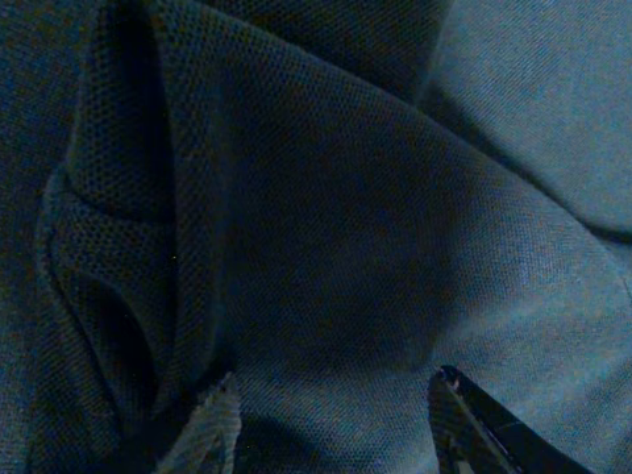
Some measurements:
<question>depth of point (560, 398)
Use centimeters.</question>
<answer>The range from the camera to point (560, 398) is 13.5 centimeters.</answer>
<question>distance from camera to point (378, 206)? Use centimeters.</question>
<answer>Point (378, 206) has a depth from the camera of 10.2 centimeters.</answer>
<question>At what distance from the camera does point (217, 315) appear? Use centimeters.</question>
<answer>From the lens, point (217, 315) is about 9.5 centimeters away.</answer>
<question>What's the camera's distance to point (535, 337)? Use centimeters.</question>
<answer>Relative to the camera, point (535, 337) sits at a depth of 12.5 centimeters.</answer>
